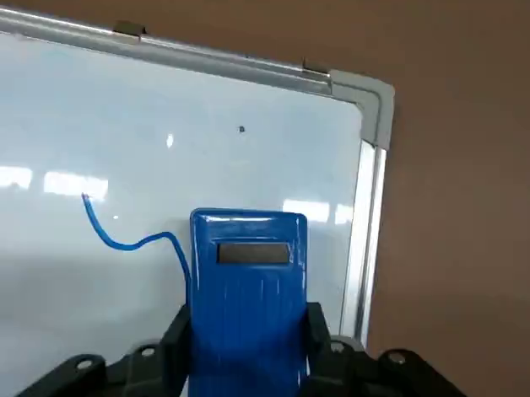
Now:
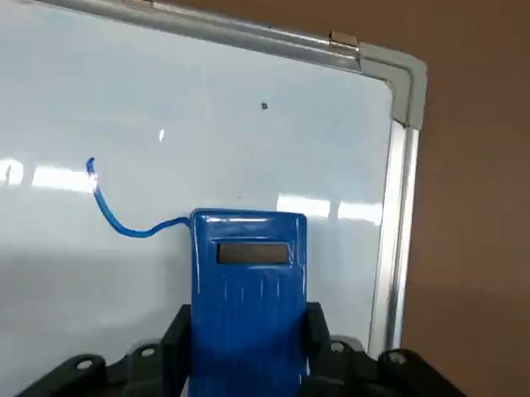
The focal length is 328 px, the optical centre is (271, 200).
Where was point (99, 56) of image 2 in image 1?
[94, 85]
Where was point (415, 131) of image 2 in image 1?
[383, 150]
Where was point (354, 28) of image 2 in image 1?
[328, 54]
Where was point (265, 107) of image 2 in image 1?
[242, 130]
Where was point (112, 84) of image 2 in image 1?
[106, 111]
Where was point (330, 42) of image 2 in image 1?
[303, 69]
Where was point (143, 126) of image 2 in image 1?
[133, 148]
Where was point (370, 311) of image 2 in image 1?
[340, 315]
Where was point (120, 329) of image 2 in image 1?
[111, 331]
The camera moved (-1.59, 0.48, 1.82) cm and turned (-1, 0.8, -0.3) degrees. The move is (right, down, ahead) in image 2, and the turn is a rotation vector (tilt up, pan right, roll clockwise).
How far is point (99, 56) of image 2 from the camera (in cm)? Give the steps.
In image 1: (94, 85)
Lens distortion: small
With the camera's turn undone = (94, 85) rotated by (1, -0.8, 0.3) degrees = (88, 77)
Disparity in y = 77 − 56 = 21 px
Pixels from centre = 77 − 200 = -123 px
Depth = (focal length × move down − pixels from centre × move ahead) ÷ disparity = (328 × 0.48 − (-123) × 1.82) ÷ 21 = (157.44 − (-223.86)) ÷ 21 = 381.3 ÷ 21 = 18.2 cm
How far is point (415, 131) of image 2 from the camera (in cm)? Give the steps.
In image 1: (383, 150)
Lens distortion: small
With the camera's turn undone = (383, 150) rotated by (1, -0.8, 0.3) degrees = (378, 145)
Disparity in x = 378 − 415 = -37 px
Pixels from centre = 378 − 271 = 107 px
Depth = (focal length × move right − pixels from centre × move ahead) ÷ disparity = (328 × (-1.59) − 107 × 1.82) ÷ (-37) = (-521.52 − 194.74) ÷ (-37) = -716.26 ÷ (-37) = 19.4 cm
